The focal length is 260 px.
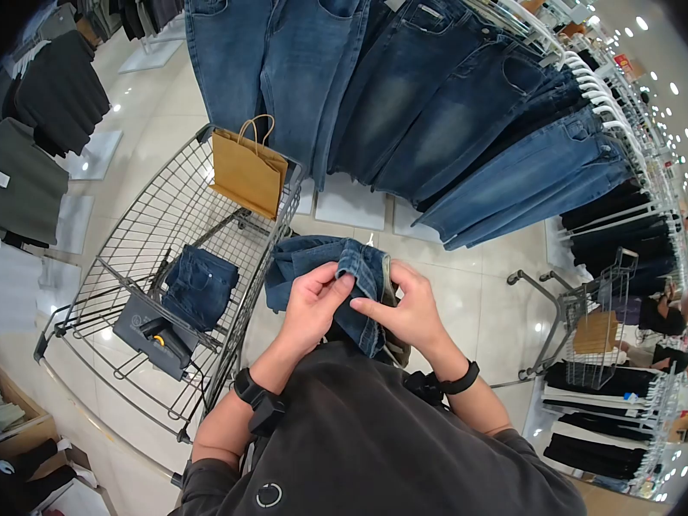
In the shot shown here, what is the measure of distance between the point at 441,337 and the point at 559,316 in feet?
5.93

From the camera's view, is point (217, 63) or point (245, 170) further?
point (245, 170)

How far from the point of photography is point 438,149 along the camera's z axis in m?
0.78

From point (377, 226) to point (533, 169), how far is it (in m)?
0.94

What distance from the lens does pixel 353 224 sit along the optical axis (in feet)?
4.83

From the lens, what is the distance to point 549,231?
2.14m

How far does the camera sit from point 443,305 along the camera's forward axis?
5.139ft

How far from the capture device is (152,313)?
582mm

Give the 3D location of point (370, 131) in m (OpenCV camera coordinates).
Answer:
(0.088, -0.429, 0.817)

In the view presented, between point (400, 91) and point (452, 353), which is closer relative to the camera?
point (452, 353)

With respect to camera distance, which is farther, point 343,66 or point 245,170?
point 245,170

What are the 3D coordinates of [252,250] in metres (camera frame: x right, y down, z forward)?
(-0.328, -0.029, 0.905)

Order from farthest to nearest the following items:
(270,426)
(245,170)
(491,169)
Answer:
(491,169), (245,170), (270,426)

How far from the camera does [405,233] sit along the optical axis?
1573 millimetres

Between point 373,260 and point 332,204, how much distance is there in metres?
1.24

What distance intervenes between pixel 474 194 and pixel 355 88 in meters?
0.60

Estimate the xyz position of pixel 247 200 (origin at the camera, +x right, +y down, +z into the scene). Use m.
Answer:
(-0.320, -0.194, 0.822)

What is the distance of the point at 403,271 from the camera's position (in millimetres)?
312

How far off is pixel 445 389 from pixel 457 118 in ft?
2.29

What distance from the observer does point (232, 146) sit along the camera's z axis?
642 millimetres

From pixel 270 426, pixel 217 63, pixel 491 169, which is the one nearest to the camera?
pixel 270 426

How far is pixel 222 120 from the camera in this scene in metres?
0.70

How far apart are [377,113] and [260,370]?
758 mm
